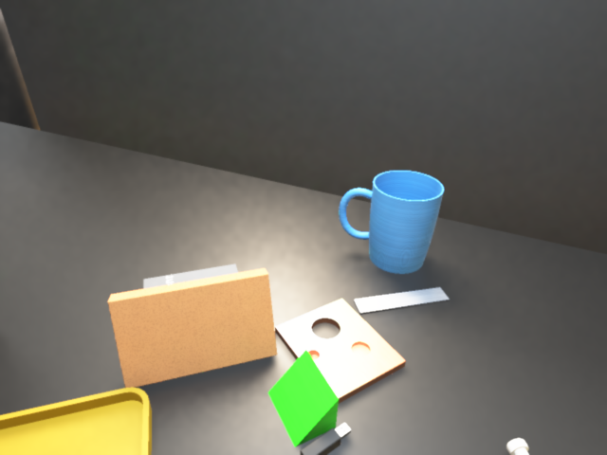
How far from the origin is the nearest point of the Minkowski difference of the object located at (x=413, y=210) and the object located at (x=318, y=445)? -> 9.1 inches
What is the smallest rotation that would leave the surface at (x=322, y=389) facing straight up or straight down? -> 45°
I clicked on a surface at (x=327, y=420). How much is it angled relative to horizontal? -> 90°
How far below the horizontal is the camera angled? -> 32°
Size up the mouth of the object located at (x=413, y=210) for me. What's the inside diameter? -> 3.3 inches
